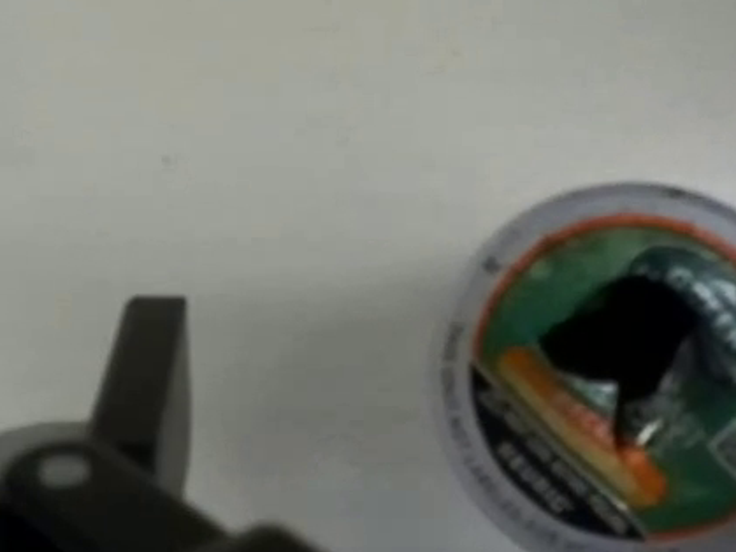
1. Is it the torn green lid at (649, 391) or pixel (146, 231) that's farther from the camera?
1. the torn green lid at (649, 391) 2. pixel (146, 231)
2
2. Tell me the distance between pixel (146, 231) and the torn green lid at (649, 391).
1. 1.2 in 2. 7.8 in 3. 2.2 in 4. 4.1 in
4
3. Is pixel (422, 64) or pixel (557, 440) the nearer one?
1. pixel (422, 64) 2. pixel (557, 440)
2
